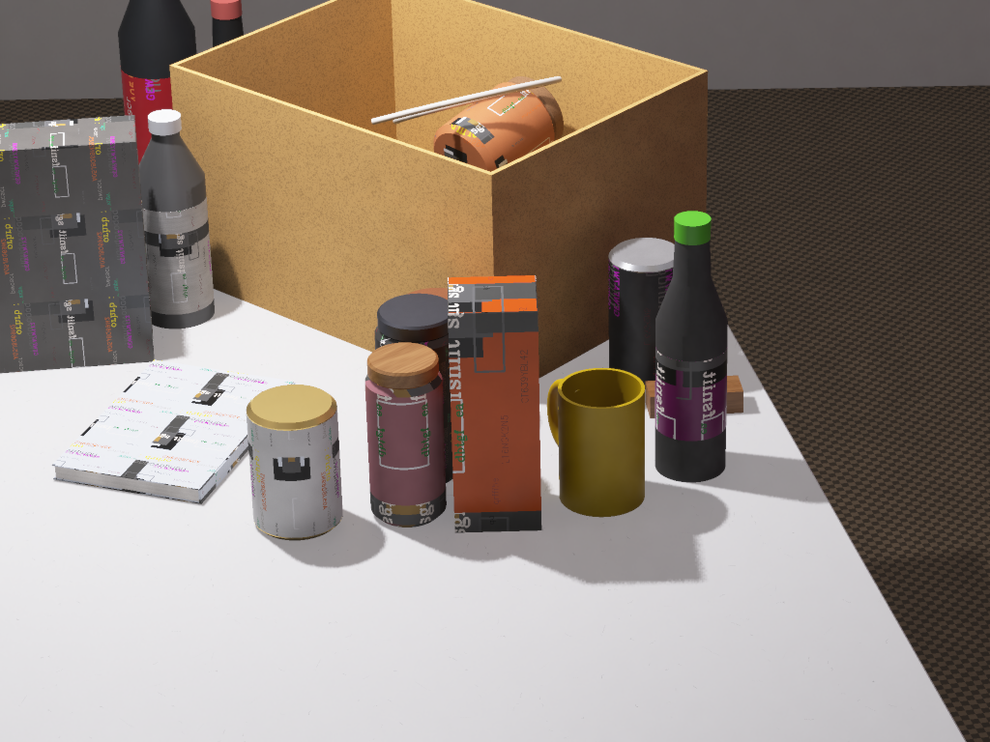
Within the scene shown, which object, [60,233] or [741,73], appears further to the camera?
[741,73]

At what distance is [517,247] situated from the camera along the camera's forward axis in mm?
2653

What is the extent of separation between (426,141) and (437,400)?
66.3 centimetres

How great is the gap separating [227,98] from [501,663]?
0.712m

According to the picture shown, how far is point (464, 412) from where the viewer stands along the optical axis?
8.020 feet

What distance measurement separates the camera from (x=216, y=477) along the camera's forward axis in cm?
257.0

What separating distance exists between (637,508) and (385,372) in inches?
9.85

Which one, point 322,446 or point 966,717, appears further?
point 966,717

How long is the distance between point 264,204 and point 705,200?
0.412m

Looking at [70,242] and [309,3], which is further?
[309,3]

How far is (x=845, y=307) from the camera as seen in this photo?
474.7cm

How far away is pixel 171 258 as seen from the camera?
110.36 inches

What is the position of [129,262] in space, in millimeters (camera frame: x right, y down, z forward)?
(-328, -98, 2730)

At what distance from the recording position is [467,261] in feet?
8.709

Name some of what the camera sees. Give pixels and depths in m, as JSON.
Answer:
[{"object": "can", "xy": [637, 302], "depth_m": 2.668}]

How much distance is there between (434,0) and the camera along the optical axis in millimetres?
2992

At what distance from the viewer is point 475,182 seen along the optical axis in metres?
2.611

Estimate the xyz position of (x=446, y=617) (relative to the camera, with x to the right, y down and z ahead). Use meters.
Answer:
(-0.038, 0.193, 2.383)
